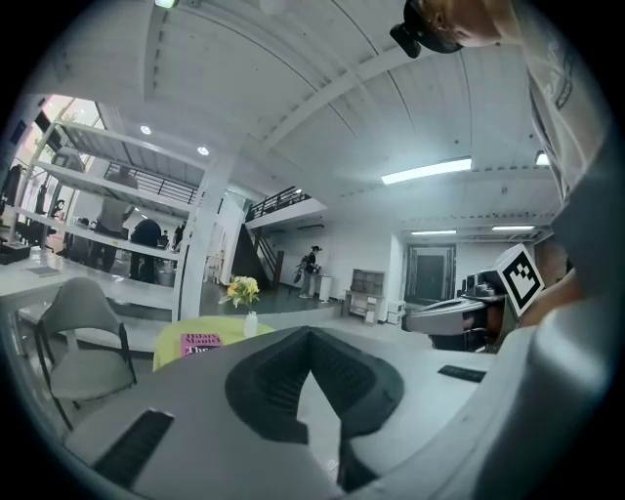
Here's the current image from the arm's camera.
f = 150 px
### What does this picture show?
It shows a fisheye view from a gripper inside a large, bright indoor space with furniture and several people.

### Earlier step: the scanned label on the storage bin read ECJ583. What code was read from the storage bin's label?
The storage bin's label read ECJ583.

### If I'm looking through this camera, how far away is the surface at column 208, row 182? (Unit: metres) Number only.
1.48

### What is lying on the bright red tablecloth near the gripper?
The cloth is yellow-green, not red; a book is on it.

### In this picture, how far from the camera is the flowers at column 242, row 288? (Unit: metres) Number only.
0.66

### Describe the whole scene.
A wide fisheye view looks over a gripper with dark jaws into a large indoor room with a white ceiling and bright lights. A chair, open shelving and a small table with everyday items stand on the left, with a staircase further back. Several people are around the room, including someone close to the camera at the right edge.

